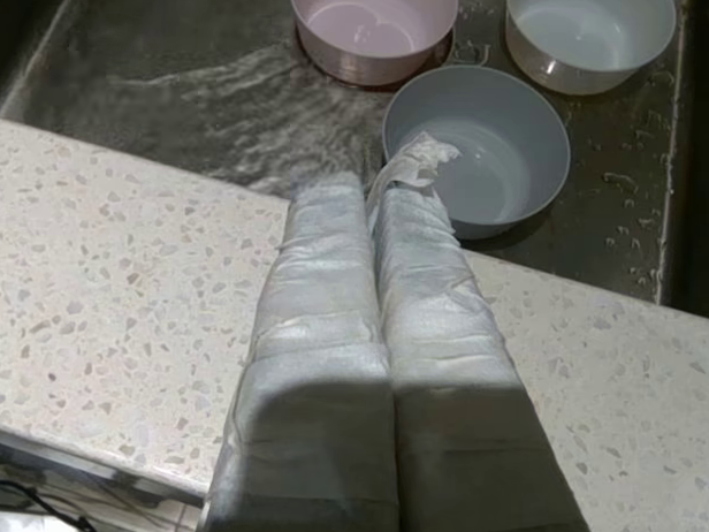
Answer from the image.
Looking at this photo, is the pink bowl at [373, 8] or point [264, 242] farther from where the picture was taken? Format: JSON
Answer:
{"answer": "pink bowl at [373, 8]"}
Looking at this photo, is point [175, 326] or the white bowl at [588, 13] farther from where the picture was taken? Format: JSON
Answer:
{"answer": "white bowl at [588, 13]"}
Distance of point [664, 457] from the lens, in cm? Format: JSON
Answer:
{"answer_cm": 22.8}
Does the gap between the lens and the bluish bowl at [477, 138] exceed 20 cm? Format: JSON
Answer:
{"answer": true}
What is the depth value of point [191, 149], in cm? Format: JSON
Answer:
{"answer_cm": 50.9}
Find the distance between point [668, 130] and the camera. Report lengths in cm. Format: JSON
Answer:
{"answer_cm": 55.0}
